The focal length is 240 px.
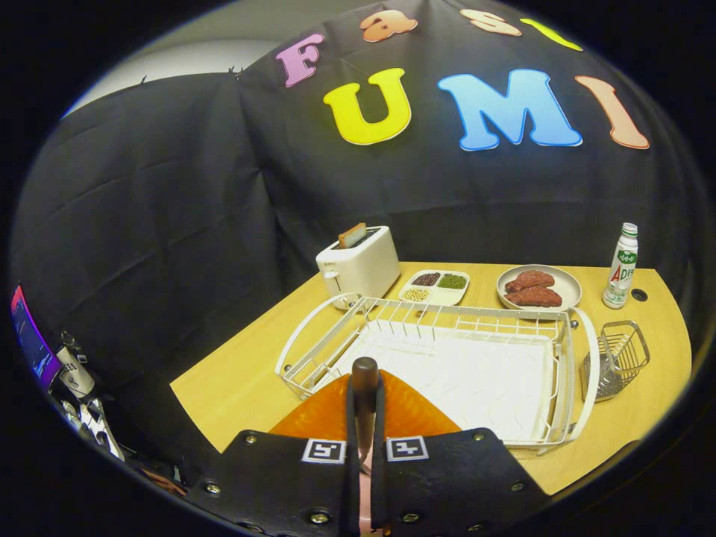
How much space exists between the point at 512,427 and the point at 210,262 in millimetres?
1086

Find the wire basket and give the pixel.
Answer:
[620, 358]

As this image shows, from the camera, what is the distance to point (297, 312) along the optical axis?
0.657m

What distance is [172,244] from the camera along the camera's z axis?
0.759 meters

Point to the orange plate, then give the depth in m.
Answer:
(403, 414), 0.088 m

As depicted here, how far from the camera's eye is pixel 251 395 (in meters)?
0.383

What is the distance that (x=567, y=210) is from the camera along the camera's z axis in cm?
46.2

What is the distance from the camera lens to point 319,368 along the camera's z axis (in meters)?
0.386

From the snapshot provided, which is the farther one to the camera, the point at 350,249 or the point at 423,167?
the point at 423,167

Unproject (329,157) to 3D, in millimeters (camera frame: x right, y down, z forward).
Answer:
(-109, -471, 818)

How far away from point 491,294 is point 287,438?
0.565 metres

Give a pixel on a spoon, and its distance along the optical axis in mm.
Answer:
[365,395], 110 mm

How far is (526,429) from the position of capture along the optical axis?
18.2 centimetres

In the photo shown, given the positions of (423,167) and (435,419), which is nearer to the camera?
(435,419)

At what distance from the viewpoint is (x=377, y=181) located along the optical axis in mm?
767

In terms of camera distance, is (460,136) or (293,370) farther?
(460,136)

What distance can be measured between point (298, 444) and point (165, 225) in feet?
3.388

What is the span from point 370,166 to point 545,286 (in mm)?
666

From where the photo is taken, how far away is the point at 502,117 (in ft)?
1.485

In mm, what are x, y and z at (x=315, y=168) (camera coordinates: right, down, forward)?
(-170, -450, 874)
